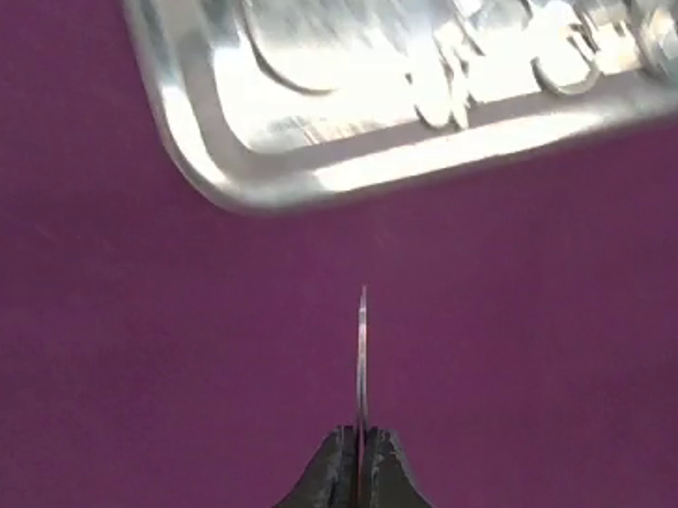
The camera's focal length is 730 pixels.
Input: how far is it the surface at (387, 92) to the surface at (637, 325)
(Unit: centimetres) Use a full sentence.
Output: Going straight from the surface at (387, 92) to the surface at (637, 325) covers 14.0 cm.
Input: how far is it the surface at (277, 14) to the surface at (81, 275)
(Unit: centimetres) Use a full sentence.
Output: Going straight from the surface at (277, 14) to the surface at (81, 275) covers 11.9 cm.
Input: how far is it the surface at (19, 322) to the surface at (14, 105)
(Unit: centimetres) Use a full sentence.
Output: Going straight from the surface at (19, 322) to the surface at (14, 105) covers 7.8 cm.
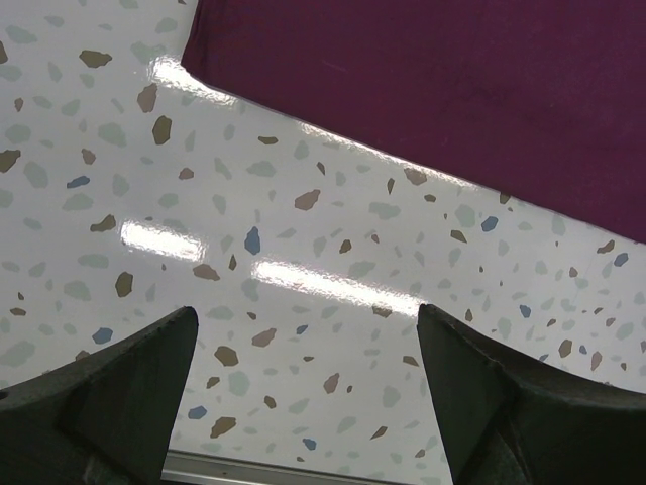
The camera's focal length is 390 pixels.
Input: how far is it the surface at (15, 333) to the surface at (535, 57)
(Unit: centimetres) Use a full sentence.
Output: Going straight from the surface at (15, 333) to the surface at (535, 57) covers 45.2 cm.
Input: how far is it the surface at (430, 104) to the surface at (600, 390)
(Unit: centimetres) Use a full sentence.
Output: Going straight from the surface at (430, 104) to the surface at (600, 390) covers 26.9 cm.
Input: how far is it the surface at (201, 112) to the surface at (205, 28)
(Unit: centimetres) Use a full sentence.
Output: Going straight from the surface at (201, 112) to the surface at (205, 28) covers 5.5 cm.
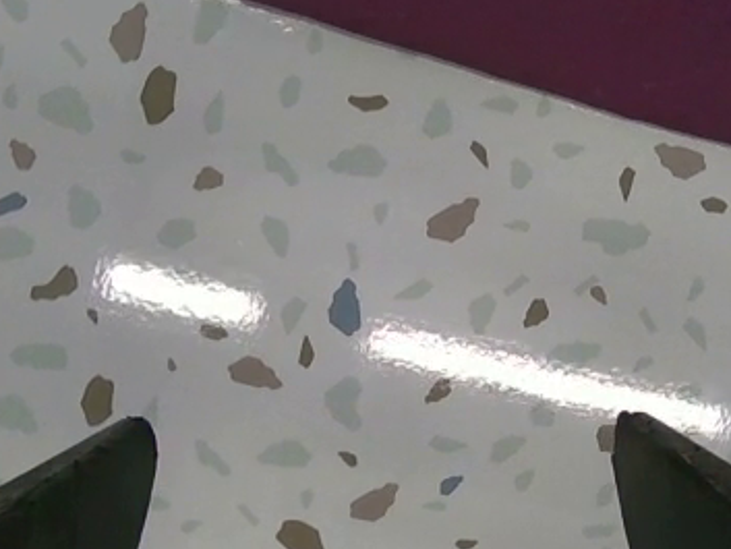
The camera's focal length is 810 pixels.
Input: how far is it the surface at (556, 502) to the surface at (322, 32)
(Unit: centimetres) Use a full sentence.
Output: Going straight from the surface at (556, 502) to the surface at (322, 32) covers 20.6 cm.
Input: how far is it the surface at (678, 367) to the surface at (189, 545)
(Unit: centimetres) Use a full sentence.
Output: Going straight from the surface at (678, 367) to the surface at (189, 545) covers 21.1 cm.
Input: how far is it the surface at (636, 475) to the surface at (549, 527)
(Unit: centimetres) Use a full sentence.
Output: Going straight from the surface at (636, 475) to the surface at (549, 527) covers 21.3 cm.
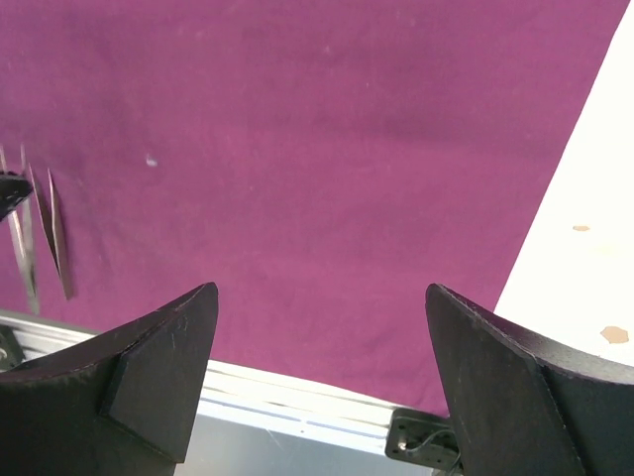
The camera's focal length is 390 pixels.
Input: how far is it the surface at (396, 25) to the surface at (129, 318)
(Unit: centimetres) Use a full sentence.
Output: Going straight from the surface at (396, 25) to the surface at (129, 318) covers 32.8 cm.
Input: how far is it the surface at (55, 155) to the surface at (280, 121)
(Unit: centimetres) Use a full sentence.
Output: Going straight from the surface at (55, 155) to the surface at (280, 121) covers 17.6 cm.
Input: how far is it the surface at (611, 151) to the surface at (449, 232)
(Unit: centimetres) Use a full sentence.
Output: Going straight from the surface at (611, 151) to the surface at (449, 232) covers 9.6 cm.
